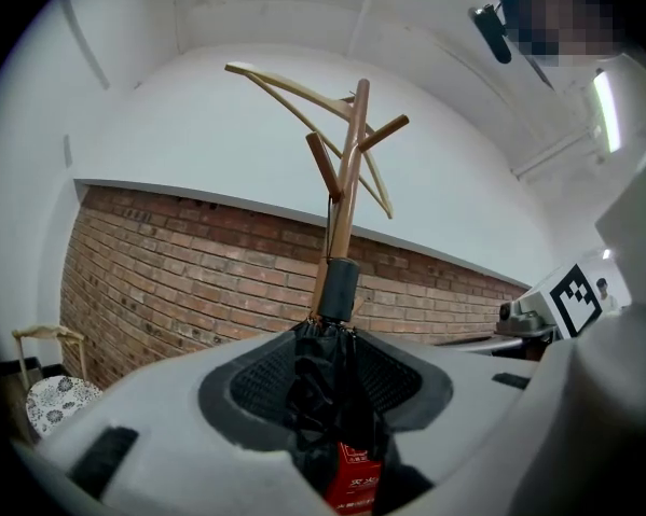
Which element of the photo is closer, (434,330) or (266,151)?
(266,151)

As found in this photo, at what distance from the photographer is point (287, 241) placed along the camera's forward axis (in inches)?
25.10

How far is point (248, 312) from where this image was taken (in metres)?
0.57

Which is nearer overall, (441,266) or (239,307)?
(239,307)

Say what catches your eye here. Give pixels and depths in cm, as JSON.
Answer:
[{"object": "folded black umbrella", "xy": [325, 393], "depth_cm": 9.6}]

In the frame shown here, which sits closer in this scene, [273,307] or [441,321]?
[273,307]

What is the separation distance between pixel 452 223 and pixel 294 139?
0.82 m

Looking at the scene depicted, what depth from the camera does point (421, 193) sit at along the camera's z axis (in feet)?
2.12

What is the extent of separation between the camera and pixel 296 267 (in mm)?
627

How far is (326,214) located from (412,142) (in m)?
0.72

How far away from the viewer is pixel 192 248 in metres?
0.56

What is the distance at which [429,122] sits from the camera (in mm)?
819

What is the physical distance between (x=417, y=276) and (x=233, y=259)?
820 millimetres

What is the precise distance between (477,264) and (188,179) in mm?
1358

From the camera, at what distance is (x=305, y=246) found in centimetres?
64.7

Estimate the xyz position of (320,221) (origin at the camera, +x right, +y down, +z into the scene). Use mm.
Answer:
(-8, -132, 574)

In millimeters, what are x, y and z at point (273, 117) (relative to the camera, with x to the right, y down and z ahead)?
(-230, -636, 584)

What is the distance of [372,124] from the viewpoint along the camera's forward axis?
68.5 centimetres
